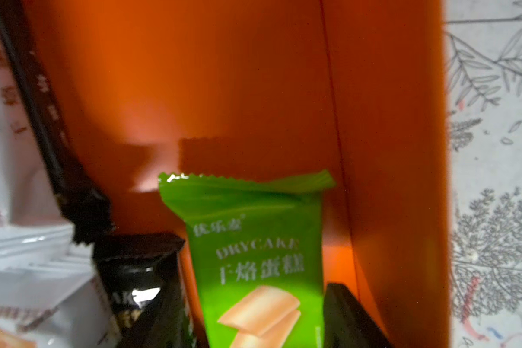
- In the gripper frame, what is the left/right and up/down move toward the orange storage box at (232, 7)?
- To line the gripper up with the orange storage box at (232, 7) in its own frame, it should move 0.007 m to the left and 0.081 m up.
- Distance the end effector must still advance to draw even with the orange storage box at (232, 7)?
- Moving straight along its axis, the tool tip reaches the level of the orange storage box at (232, 7) after 0.030 m.
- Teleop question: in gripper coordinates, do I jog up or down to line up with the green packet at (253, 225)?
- For pointing at the green packet at (253, 225), the required vertical shift in the gripper frame is up.
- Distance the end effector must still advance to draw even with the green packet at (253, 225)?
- Moving straight along its axis, the tool tip reaches the level of the green packet at (253, 225) after 0.007 m.
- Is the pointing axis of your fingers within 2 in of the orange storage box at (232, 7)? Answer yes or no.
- no
